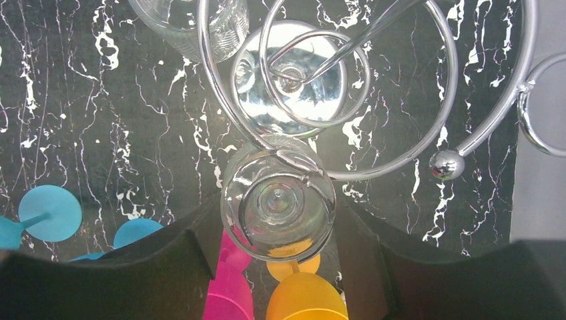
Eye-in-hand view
Comparing how far pixel (5, 113) and pixel (214, 36) are from the camera, the farther is pixel (5, 113).
Pixel (401, 64) has a depth from the camera of 37.3 cm.
The distance from the camera to pixel (222, 287) is 23.6 cm.
In this image, the depth of pixel (186, 93) is roughly 35.7 cm.
The Euclidean distance from pixel (186, 93) to pixel (214, 36) measures 19.1 cm.
A string stretched from pixel (401, 64) to pixel (550, 55) would measure 20.5 cm.
